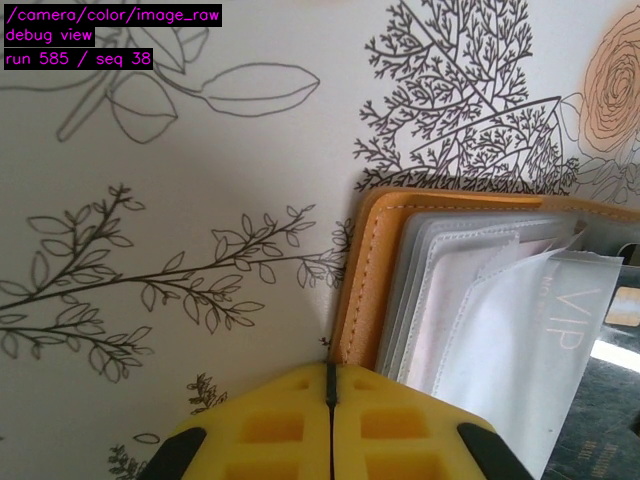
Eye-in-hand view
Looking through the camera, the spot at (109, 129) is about 5.6 centimeters away.
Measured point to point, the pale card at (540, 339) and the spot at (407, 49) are 8.8 centimeters apart.
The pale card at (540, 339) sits 11.1 centimeters from the camera.
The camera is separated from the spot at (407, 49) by 7.5 centimeters.
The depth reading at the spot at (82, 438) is 7.0 centimeters.
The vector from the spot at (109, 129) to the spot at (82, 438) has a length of 5.6 centimeters.
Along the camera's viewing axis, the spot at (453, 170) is 9.2 centimeters out.
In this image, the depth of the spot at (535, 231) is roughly 9.6 centimeters.
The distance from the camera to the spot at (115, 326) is 6.6 centimeters.
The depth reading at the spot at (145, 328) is 6.9 centimeters.
